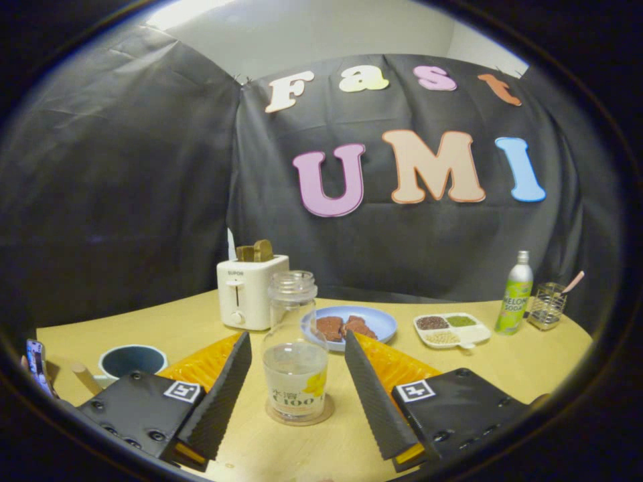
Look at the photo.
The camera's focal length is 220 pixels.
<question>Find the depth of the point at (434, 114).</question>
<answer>68.0 centimeters.</answer>
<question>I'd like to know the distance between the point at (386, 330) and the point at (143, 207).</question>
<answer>92.2 centimeters.</answer>
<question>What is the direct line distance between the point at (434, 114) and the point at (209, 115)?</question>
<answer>115.5 centimeters.</answer>
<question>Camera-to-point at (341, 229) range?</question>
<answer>84.4 centimeters.</answer>
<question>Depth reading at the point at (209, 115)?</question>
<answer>93.8 centimeters.</answer>
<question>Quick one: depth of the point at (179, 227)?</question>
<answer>82.1 centimeters.</answer>
